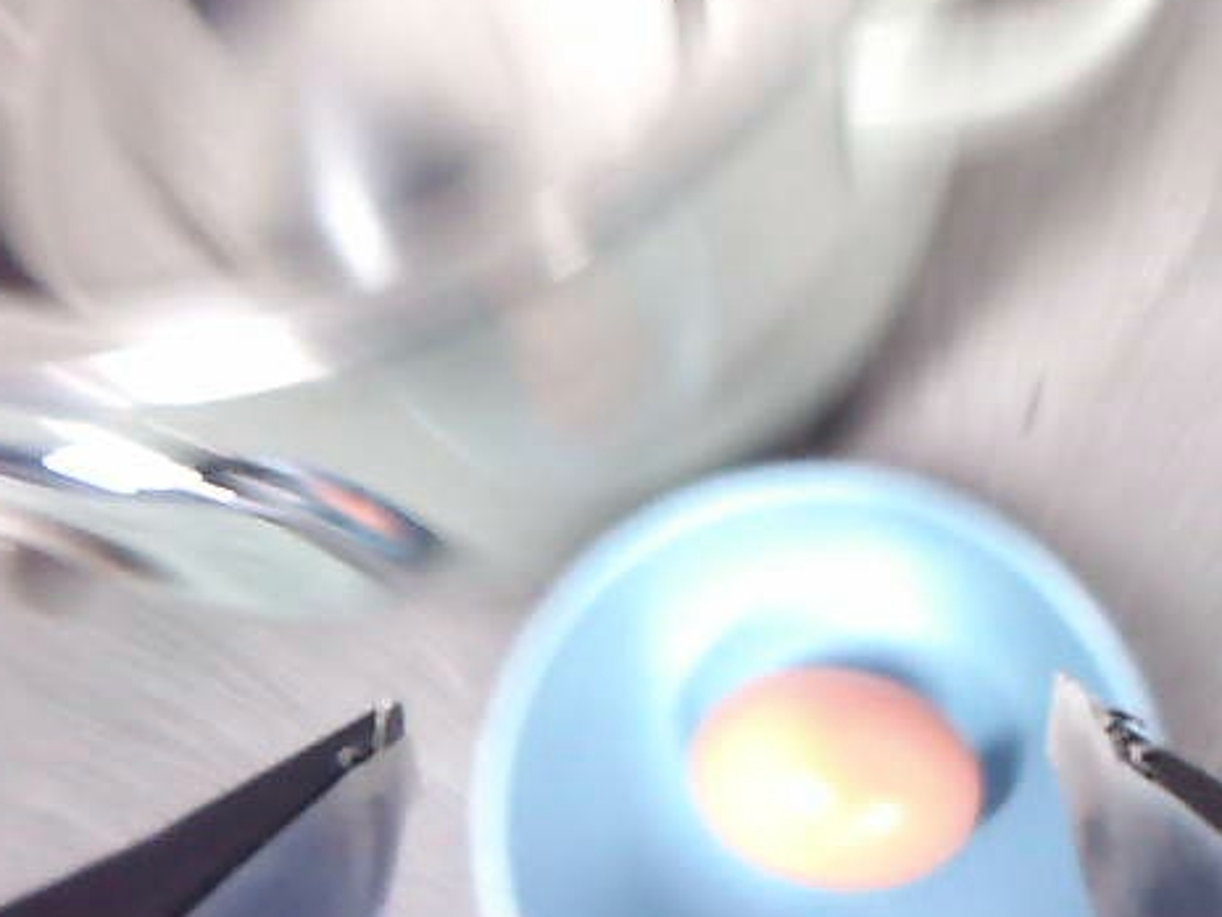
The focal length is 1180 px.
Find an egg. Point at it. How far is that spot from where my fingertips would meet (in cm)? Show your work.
Where the fingertips would meet: pixel (741, 734), depth: about 13.4 cm
Egg: pixel (830, 773), depth: about 22.3 cm
Forward = object depth - fingertip depth = 22.3 - 13.4 = 8.9 cm
Right of the fingertips: about 1.7 cm
Down from the fingertips: about 2.5 cm
Distance = sqrt(forward^2 + right^2 + down^2) = sqrt(8.9^2 + 1.7^2 + 2.5^2) = 9.4 cm
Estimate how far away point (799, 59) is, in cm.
15.0
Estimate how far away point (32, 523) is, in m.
0.181
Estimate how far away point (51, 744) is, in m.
0.281
